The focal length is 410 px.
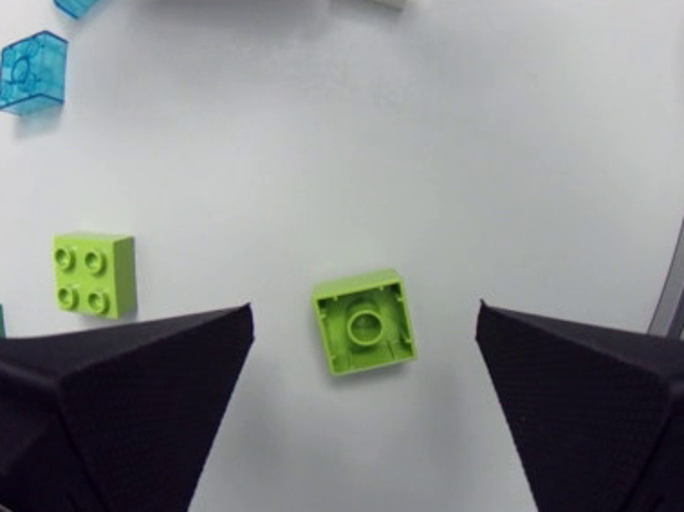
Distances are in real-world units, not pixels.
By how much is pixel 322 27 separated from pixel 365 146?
5.2 cm

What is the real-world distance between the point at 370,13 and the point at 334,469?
0.665 feet

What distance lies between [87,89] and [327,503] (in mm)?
227

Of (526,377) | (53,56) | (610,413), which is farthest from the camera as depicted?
(53,56)

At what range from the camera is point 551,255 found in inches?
6.36

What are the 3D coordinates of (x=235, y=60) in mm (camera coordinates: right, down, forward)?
(-44, -77, 146)

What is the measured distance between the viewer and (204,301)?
16.3cm

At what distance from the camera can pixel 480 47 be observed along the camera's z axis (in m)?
0.146

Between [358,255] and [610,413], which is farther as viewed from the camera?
[358,255]

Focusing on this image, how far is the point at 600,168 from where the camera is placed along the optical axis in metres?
0.155

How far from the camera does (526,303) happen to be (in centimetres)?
16.5

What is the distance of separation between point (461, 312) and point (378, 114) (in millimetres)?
87

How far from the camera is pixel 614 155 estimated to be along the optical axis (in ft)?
0.507

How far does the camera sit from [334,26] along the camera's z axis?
0.145 metres

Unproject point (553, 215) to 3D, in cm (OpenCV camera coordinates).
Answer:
(9.0, -1.6, 15.9)

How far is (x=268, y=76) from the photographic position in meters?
0.148

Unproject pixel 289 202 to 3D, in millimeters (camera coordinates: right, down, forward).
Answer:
(-20, -20, 156)

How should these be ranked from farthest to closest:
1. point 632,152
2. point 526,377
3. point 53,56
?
1. point 632,152
2. point 53,56
3. point 526,377

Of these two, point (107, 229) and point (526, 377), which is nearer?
point (526, 377)

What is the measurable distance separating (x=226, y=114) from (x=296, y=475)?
0.542 ft

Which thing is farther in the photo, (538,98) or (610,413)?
(538,98)

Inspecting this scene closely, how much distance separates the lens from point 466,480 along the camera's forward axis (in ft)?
0.593

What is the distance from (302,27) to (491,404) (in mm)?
184
